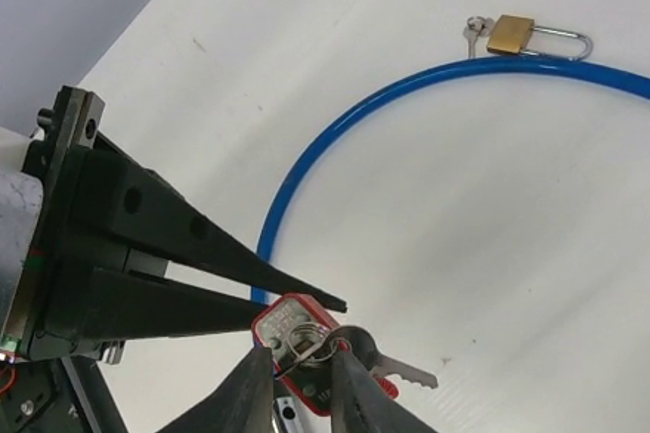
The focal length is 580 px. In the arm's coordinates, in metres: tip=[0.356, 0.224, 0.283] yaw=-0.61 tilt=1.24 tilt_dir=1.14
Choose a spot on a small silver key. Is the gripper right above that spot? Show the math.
Small silver key: pixel (477, 25)
Going straight down, the gripper lands at: (305, 364)
Error right in the image: about 0.019 m
Error up in the image: about 0.316 m
Image right, in the arm's axes = (cos(yaw), sin(yaw)) = (cos(-0.61), sin(-0.61)) = (0.820, -0.573)
Image up, in the arm's axes = (-sin(yaw), cos(yaw)) = (0.573, 0.820)
Move = error right * image right + error up * image up = 0.019 * (0.820, -0.573) + 0.316 * (0.573, 0.820) = (0.197, 0.248) m
Target = tip + move = (0.356, 0.224) + (0.197, 0.248) = (0.553, 0.472) m
Length of the move = sqrt(0.197^2 + 0.248^2) = 0.317 m
Lined up (within 0.02 m)? 0.317 >= 0.02, so no
